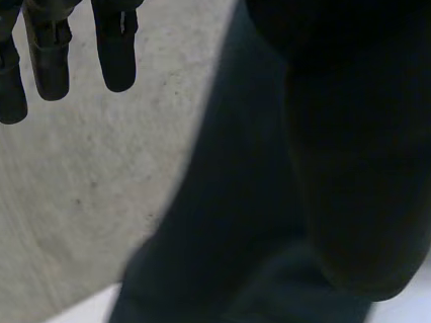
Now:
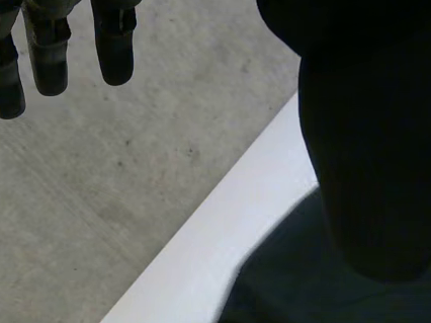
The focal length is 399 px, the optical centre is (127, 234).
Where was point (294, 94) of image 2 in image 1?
hidden
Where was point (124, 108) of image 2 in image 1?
[102, 153]
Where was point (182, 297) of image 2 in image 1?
out of view
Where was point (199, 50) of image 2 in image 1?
[192, 129]
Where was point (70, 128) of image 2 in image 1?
[43, 150]
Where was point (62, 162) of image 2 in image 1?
[22, 178]
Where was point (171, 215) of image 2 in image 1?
[109, 269]
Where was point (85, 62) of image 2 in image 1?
[82, 97]
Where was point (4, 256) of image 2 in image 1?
out of view
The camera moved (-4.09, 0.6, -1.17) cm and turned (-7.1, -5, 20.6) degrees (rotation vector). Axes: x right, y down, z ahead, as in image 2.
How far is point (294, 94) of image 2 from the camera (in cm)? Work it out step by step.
In image 1: hidden, so can't triangulate
Depth ≈ 77.6 cm
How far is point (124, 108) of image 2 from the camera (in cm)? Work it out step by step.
In image 1: (102, 153)
Lens distortion: small
With the camera's turn undone = (102, 153) rotated by (7.1, 5, -20.6) degrees = (99, 110)
Parallax in x = 99 − 124 = -25 px
Pixels from centre = 99 − 127 = -28 px
Depth = (focal length × move right − pixels from centre × move ahead) / parallax = (399 × (-4.09) − (-28) × (-1.17)) / (-25) = (-1631.91 − 32.76) / (-25) = -1664.67 / (-25) = 66.6 cm
